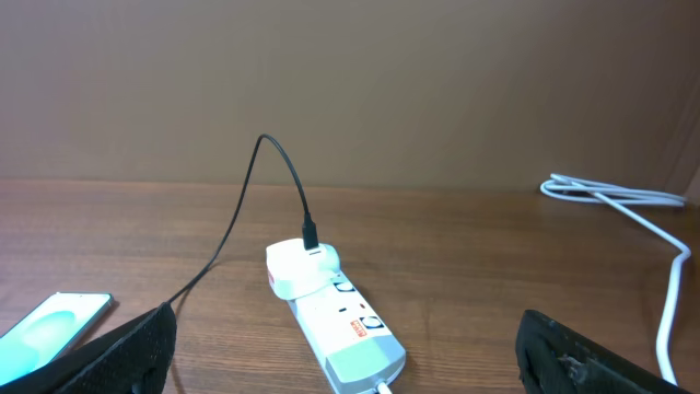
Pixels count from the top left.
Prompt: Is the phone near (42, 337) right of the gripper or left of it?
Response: Left.

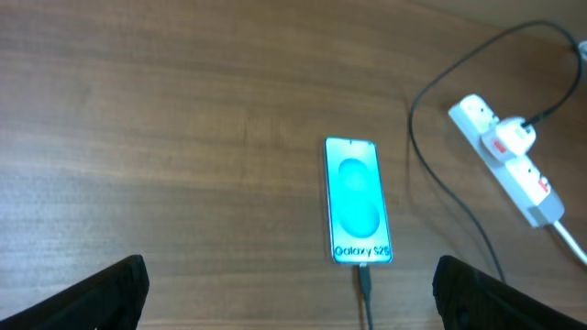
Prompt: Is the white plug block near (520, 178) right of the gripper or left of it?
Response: Right.

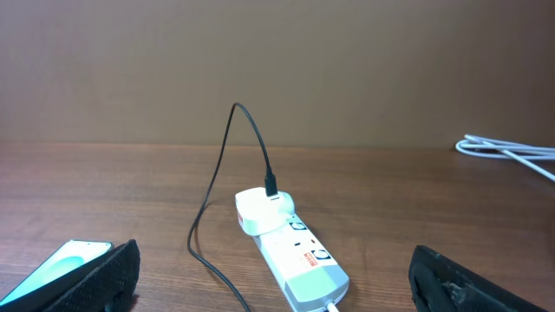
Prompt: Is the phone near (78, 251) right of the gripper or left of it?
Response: Left.

